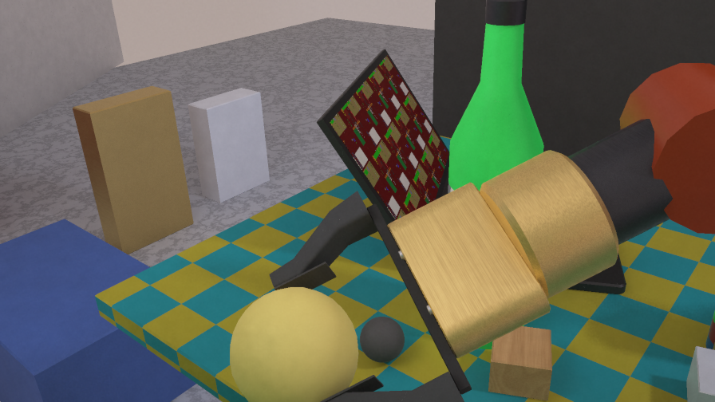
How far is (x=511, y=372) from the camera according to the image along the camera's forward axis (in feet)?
1.62

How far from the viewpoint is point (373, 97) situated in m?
0.76

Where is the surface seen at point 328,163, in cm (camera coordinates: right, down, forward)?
(-13.8, -18.0, 290.4)

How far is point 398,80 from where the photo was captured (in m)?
0.87

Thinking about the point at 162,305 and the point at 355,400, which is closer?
the point at 355,400

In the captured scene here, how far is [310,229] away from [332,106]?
0.18 m

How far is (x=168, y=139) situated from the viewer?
220.2 cm

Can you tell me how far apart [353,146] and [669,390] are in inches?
14.46

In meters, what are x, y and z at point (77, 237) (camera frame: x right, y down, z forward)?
(-0.794, 0.103, 1.736)

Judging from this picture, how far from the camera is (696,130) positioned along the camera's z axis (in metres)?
0.28

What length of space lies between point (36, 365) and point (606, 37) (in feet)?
4.01

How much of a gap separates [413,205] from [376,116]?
0.390ft

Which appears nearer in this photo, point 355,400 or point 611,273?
point 355,400

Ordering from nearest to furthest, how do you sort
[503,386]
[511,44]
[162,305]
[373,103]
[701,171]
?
1. [701,171]
2. [511,44]
3. [503,386]
4. [162,305]
5. [373,103]

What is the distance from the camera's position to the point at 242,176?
2603mm

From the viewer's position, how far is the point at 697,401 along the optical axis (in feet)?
1.49

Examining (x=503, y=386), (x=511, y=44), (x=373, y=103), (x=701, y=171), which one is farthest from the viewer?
(x=373, y=103)

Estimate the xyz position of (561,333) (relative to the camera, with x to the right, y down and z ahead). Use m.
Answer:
(0.191, 0.124, 0.573)

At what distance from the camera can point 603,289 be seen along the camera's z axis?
62.5 cm

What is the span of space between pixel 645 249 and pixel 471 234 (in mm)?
478

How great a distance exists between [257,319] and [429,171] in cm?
54.8

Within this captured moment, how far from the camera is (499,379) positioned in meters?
0.50
